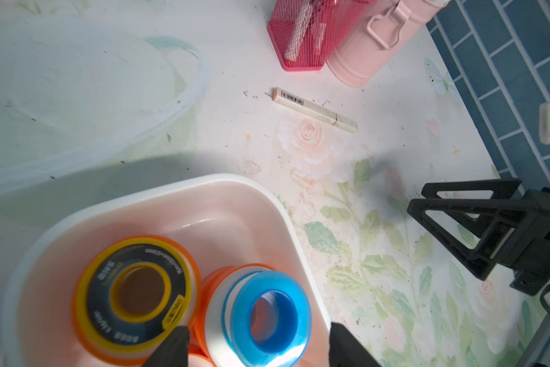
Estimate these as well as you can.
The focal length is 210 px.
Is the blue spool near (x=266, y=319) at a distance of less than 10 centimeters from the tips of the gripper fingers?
yep
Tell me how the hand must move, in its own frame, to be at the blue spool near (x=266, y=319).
right 0.6 centimeters, down 4.8 centimeters and forward 4.0 centimeters
